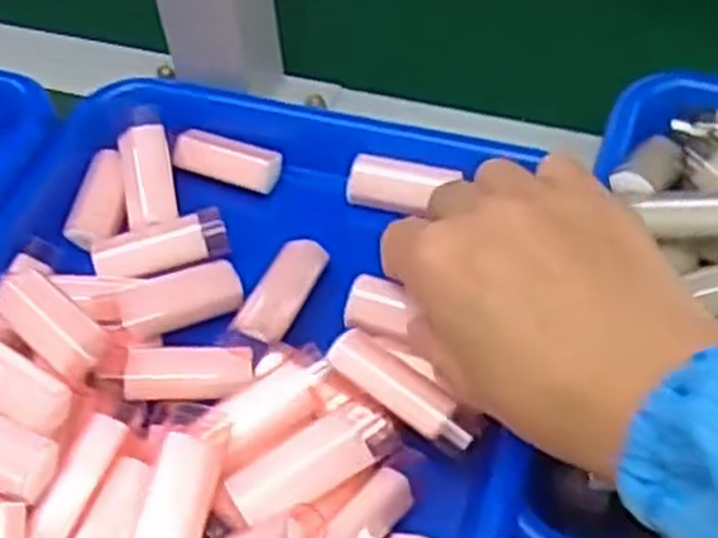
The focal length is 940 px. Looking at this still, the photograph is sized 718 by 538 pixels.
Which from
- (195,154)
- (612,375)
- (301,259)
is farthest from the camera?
(195,154)

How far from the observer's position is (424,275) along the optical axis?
30.0 cm

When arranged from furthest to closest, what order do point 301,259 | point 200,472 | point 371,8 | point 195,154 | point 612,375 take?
point 371,8 > point 195,154 > point 301,259 > point 200,472 > point 612,375

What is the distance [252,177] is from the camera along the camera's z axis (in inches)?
17.18

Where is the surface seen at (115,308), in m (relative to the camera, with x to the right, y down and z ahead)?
(-0.099, 0.016, 0.379)

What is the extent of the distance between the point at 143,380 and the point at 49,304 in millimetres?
46

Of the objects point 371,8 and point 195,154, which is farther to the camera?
point 371,8

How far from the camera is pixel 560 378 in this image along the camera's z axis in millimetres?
267

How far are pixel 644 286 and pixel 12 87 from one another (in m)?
0.314

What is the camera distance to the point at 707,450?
210mm

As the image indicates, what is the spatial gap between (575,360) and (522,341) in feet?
0.057

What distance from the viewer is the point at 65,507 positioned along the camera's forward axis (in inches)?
12.50

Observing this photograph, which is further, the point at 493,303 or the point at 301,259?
the point at 301,259

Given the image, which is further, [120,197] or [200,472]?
[120,197]

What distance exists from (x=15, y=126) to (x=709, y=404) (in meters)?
0.336

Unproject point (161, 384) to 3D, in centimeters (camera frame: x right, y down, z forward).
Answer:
(-7.6, 4.5, 35.9)

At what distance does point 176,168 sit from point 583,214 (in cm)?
20.9

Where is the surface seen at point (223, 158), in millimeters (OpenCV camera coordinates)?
(-64, -52, 438)

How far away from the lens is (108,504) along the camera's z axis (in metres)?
0.320

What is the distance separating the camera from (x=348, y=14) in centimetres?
58.1

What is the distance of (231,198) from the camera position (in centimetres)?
44.0

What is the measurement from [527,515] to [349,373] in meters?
0.080

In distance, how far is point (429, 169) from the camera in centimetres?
42.4
